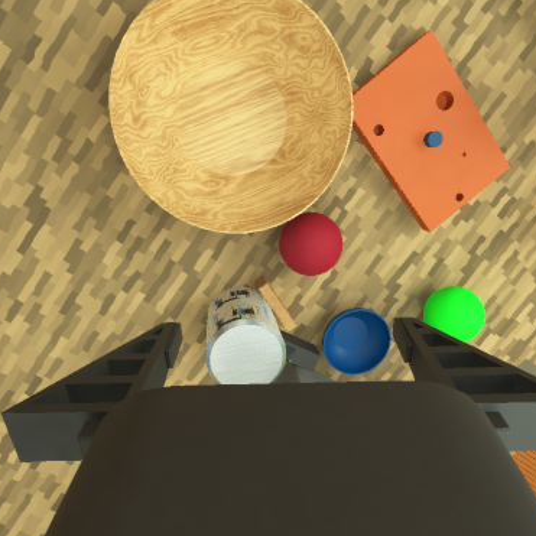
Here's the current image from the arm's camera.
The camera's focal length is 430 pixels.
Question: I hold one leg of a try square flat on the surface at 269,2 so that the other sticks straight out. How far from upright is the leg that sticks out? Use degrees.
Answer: about 59 degrees

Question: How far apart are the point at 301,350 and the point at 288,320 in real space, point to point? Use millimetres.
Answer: about 41 millimetres

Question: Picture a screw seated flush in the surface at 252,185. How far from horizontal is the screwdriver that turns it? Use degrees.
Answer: about 45 degrees

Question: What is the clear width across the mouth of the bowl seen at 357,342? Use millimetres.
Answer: about 78 millimetres

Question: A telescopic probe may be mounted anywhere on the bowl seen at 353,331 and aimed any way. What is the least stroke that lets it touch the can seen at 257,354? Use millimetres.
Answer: about 58 millimetres

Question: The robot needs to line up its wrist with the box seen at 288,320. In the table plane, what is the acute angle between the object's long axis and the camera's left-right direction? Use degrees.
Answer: about 57 degrees

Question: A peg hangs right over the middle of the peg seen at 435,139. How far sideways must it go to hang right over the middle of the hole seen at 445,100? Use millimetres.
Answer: about 41 millimetres

